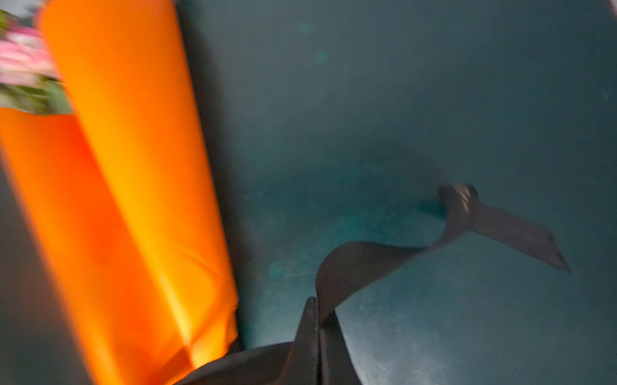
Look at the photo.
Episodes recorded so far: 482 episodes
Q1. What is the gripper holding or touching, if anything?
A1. A dark ribbon

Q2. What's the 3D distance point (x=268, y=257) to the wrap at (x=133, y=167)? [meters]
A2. The distance is about 0.133 m.

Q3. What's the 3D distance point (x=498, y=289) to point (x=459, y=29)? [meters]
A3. They're about 0.253 m apart.

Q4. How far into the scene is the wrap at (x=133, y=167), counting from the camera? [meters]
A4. Maybe 0.169 m.

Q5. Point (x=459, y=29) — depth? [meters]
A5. 0.240 m.

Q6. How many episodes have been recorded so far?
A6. So far, 482 episodes have been recorded.

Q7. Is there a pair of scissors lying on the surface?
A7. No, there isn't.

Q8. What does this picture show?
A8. A dark gripper is at a dark ribbon on a dark teal surface, beside bright orange wrapping with pink flowers at its top.

